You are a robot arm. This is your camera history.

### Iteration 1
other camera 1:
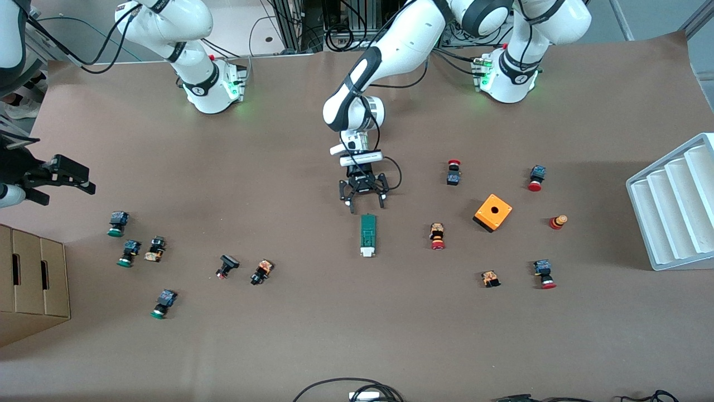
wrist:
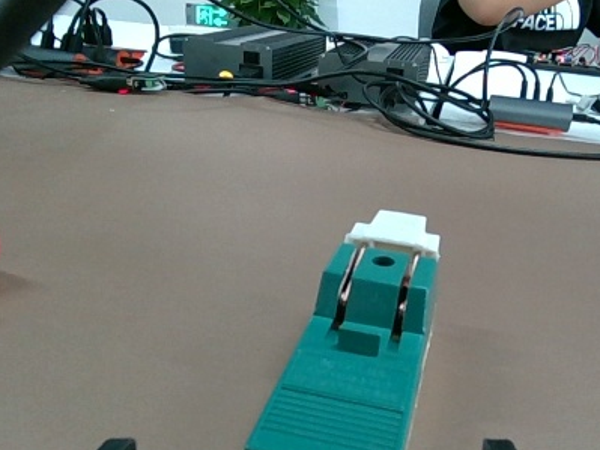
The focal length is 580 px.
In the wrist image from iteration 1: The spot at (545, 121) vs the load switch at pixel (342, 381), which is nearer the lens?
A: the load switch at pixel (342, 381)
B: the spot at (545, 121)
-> A
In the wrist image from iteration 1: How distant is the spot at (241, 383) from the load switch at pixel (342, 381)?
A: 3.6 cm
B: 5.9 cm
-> B

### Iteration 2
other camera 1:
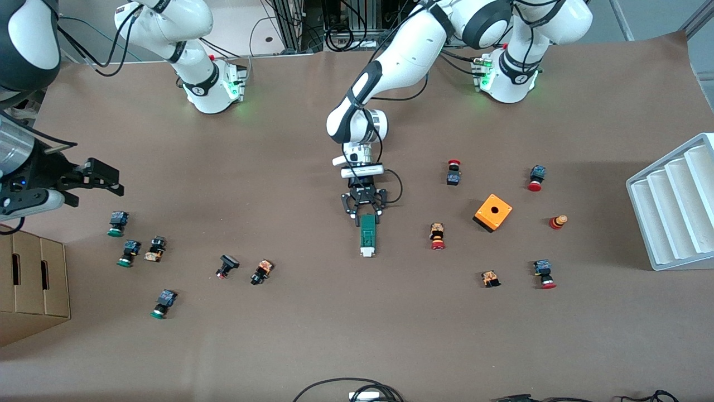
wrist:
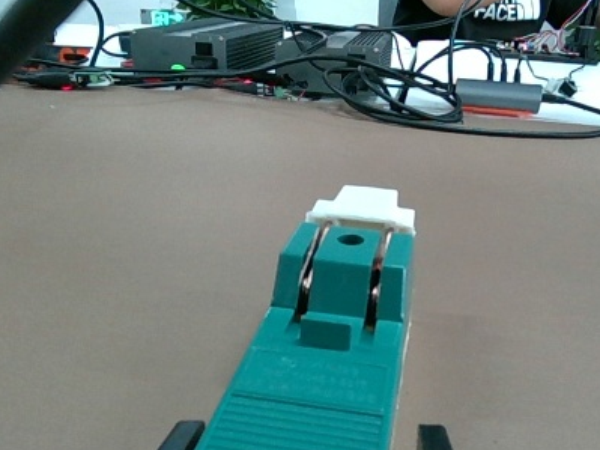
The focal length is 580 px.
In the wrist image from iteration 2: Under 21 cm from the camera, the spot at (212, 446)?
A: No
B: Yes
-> B
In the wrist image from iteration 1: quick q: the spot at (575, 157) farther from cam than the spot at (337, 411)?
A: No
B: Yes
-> B
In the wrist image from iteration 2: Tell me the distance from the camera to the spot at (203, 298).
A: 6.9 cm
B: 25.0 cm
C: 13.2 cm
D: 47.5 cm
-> B
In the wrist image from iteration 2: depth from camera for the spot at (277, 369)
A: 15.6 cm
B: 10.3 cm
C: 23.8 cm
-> A
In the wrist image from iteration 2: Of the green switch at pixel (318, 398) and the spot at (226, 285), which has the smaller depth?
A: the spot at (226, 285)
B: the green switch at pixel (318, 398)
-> B
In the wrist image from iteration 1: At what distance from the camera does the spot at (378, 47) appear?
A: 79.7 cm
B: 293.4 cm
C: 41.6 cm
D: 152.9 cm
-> A
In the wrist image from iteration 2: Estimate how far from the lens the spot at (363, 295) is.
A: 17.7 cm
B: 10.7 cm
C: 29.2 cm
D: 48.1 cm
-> A
